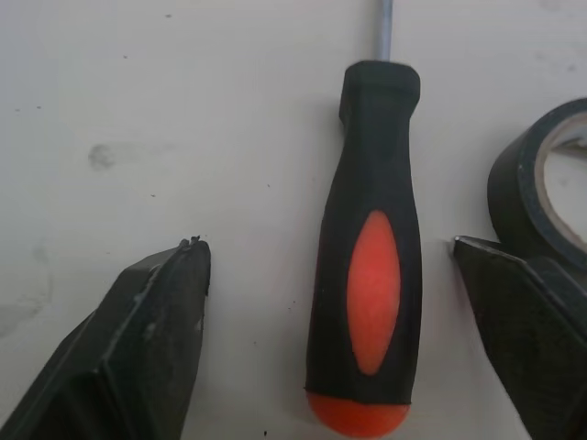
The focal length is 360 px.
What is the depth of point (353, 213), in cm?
8.6
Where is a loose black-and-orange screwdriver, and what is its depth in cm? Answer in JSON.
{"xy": [367, 266], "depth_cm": 8.0}
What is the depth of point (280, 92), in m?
0.11
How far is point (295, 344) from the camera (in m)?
0.09
